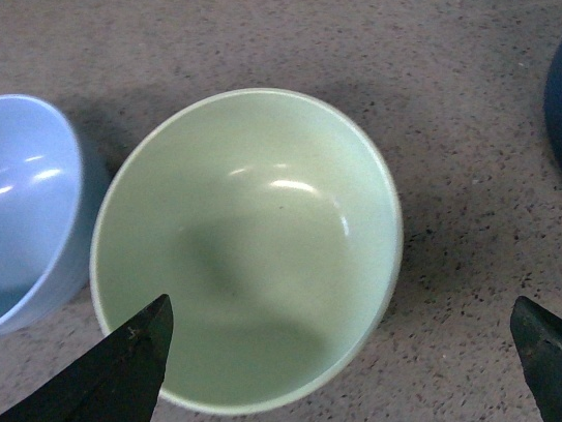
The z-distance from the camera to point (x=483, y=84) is 21 cm.
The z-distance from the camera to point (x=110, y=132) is 27 cm.
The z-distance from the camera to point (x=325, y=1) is 25 cm.
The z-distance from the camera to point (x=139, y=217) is 20 cm.
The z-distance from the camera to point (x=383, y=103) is 22 cm.
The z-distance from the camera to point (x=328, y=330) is 19 cm.
